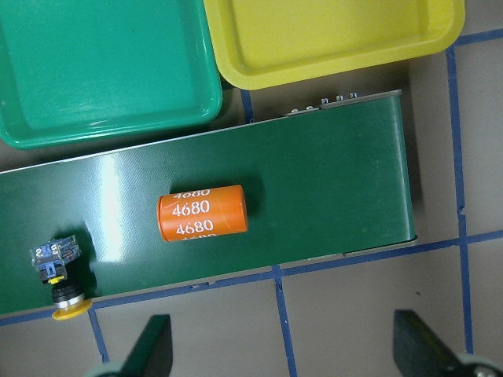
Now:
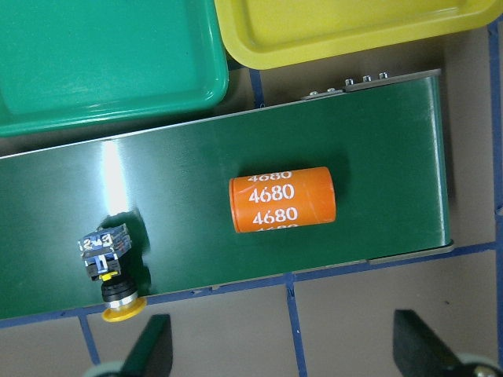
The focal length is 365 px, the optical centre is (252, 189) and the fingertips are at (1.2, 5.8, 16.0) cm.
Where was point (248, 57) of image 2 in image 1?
[239, 79]
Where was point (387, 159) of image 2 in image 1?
[354, 167]
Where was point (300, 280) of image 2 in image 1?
[287, 275]
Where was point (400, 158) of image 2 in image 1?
[366, 166]
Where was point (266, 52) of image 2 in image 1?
[254, 75]
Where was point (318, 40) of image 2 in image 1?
[298, 64]
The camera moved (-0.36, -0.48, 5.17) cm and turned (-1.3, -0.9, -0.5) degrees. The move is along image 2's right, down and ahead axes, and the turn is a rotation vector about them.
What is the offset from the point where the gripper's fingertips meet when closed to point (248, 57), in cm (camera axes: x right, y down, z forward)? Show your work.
Same point in image 1: (239, 79)
Lens distortion: small
With the camera's turn undone = (239, 79) rotated by (1.3, 0.9, 0.5) degrees = (246, 70)
Parallax in y = 70 − 57 = 13 px
Pixels from centre = 70 − 189 = -119 px
Depth = (focal length × move down − pixels from centre × move ahead) / parallax = (365 × (-0.48) − (-119) × 5.17) / 13 = (-175.2 − (-615.23)) / 13 = 440.03 / 13 = 33.8 cm
Right of the camera = (x − centre x) × depth / focal length = (248 − 252) × 33.8 / 365 = -0.4 cm
Down from the camera = (y − centre y) × depth / focal length = (57 − 189) × 33.8 / 365 = -12.2 cm
Offset = (right, down, depth) − fingertips = (-0.4, -12.2, 33.8) − (1.2, 5.8, 16.0) = (-1.6, -18.0, 17.8) cm
Is that point where the fingertips would close? no
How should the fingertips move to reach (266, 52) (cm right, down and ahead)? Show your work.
Same point in image 1: (254, 75)
Lens distortion: small
With the camera's turn undone = (254, 75) rotated by (1.3, 0.9, 0.5) degrees = (261, 66)
Parallax in y = 66 − 52 = 14 px
Pixels from centre = 66 − 189 = -123 px
Depth = (focal length × move down − pixels from centre × move ahead) / parallax = (365 × (-0.48) − (-123) × 5.17) / 14 = (-175.2 − (-635.91)) / 14 = 460.71 / 14 = 32.9 cm
Right of the camera = (x − centre x) × depth / focal length = (266 − 252) × 32.9 / 365 = 1.3 cm
Down from the camera = (y − centre y) × depth / focal length = (52 − 189) × 32.9 / 365 = -12.3 cm
Offset = (right, down, depth) − fingertips = (1.3, -12.3, 32.9) − (1.2, 5.8, 16.0) = (0.1, -18.1, 16.9) cm
Is that point where the fingertips would close? no
